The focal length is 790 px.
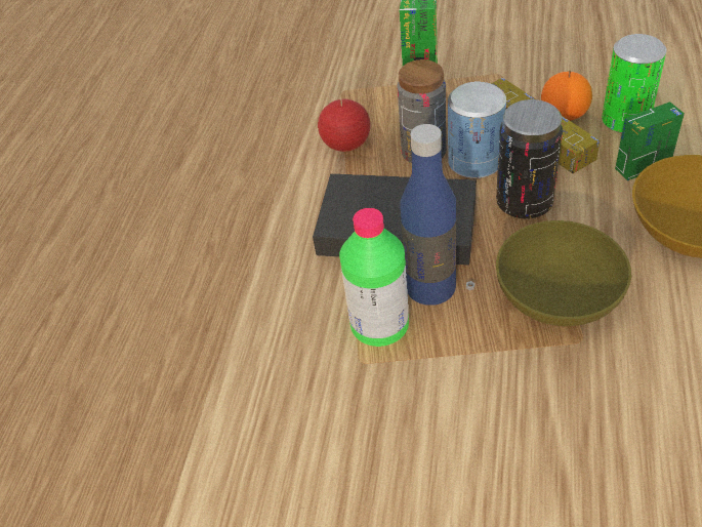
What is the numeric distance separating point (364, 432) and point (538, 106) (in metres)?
0.432

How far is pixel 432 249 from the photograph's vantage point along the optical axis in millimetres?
853

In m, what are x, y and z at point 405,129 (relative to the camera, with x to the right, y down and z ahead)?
(0.073, -0.179, 1.051)

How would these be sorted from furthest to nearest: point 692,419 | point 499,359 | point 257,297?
point 257,297
point 499,359
point 692,419

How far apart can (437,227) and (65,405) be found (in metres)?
1.331

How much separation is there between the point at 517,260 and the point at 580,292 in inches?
3.20

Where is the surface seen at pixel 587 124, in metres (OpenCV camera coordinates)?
(0.336, -0.197, 1.117)

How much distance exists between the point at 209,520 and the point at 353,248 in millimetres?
303

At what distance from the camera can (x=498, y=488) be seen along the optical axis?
76.5 cm

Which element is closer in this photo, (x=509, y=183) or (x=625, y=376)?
(x=625, y=376)

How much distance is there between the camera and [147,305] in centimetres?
204.0

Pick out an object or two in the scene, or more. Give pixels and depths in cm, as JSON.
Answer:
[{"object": "bottle", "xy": [375, 281], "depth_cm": 80.8}, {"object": "jar", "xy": [420, 100], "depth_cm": 100.3}, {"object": "can", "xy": [632, 78], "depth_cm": 102.5}]

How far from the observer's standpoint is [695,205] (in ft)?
3.227

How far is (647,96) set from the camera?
1.046m

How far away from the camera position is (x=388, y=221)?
3.190 ft

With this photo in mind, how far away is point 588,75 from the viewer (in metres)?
1.194

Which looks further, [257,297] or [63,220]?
[63,220]

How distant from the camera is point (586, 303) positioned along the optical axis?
897mm
